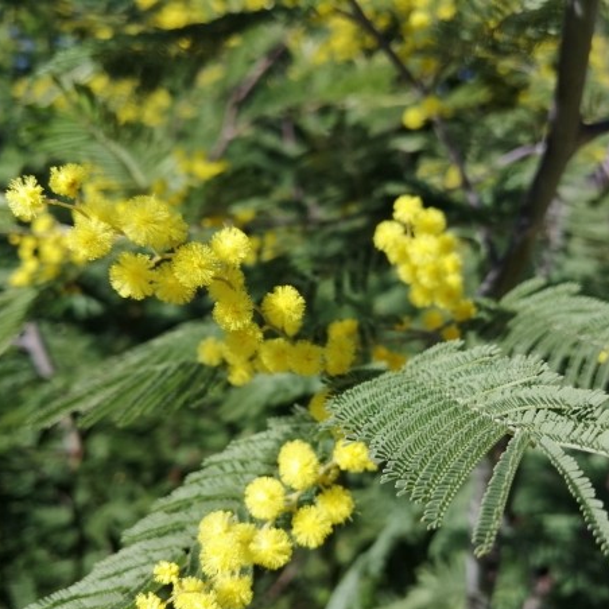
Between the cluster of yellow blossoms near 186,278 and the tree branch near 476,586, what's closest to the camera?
The closer one is the cluster of yellow blossoms.

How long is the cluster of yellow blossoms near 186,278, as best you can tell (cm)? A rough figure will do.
Estimated 7 centimetres.

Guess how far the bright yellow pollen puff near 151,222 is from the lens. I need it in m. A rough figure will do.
About 0.17 metres.

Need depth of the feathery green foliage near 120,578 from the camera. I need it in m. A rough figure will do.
The depth is 0.17 metres.

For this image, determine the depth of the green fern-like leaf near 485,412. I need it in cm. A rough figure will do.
15 centimetres.

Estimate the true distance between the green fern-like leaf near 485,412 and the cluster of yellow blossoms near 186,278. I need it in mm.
Around 60 millimetres, point to point.

